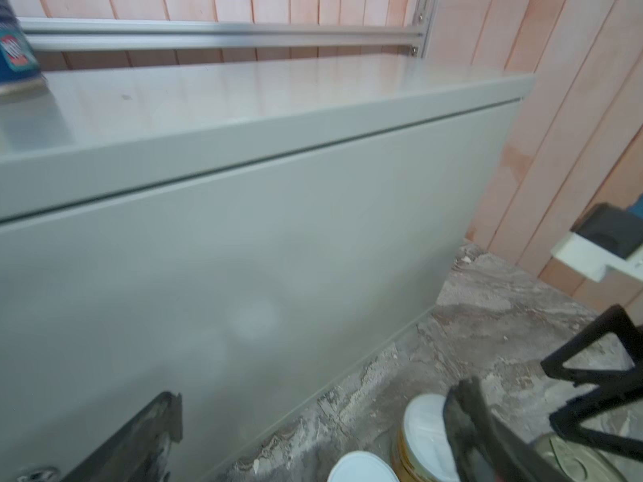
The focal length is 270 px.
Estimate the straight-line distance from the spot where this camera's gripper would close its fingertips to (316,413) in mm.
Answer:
312

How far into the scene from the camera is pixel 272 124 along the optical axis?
147 mm

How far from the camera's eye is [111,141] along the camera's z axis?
0.352ft

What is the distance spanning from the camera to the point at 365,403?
1.218 feet

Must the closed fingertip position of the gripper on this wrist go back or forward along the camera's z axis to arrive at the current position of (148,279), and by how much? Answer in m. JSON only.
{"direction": "forward", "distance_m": 0.050}

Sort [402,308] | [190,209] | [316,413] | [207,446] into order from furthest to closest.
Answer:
[402,308] → [316,413] → [207,446] → [190,209]

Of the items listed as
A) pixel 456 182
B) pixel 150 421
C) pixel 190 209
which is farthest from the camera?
pixel 456 182

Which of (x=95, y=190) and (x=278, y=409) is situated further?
(x=278, y=409)

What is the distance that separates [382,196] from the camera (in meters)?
0.238

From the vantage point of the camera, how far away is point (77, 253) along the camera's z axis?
117 mm

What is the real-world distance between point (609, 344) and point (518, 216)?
0.285m

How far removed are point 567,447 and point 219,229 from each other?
1.141ft

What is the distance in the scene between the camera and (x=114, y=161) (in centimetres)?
11.0

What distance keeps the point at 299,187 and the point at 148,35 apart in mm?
381

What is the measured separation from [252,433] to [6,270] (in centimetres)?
28.4

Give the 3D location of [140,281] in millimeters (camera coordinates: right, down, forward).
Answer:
(-97, 21, 141)

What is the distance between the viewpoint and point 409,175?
0.246 m

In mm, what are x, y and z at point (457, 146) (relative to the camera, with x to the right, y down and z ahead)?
(130, -85, 270)

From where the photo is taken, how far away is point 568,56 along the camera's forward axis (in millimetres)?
518

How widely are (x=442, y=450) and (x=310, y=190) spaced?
0.263m

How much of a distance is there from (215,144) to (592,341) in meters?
0.335

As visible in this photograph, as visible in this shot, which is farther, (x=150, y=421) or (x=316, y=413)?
(x=316, y=413)

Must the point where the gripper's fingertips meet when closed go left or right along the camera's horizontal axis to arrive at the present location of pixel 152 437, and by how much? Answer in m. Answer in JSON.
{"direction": "left", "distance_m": 0.043}

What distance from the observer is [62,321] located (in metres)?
0.125

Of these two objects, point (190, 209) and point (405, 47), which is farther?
point (405, 47)

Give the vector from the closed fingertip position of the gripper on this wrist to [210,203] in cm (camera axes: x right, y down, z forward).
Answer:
(-5.5, -7.2, 5.2)

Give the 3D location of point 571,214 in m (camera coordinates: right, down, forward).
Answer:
(0.512, -0.051, 0.583)
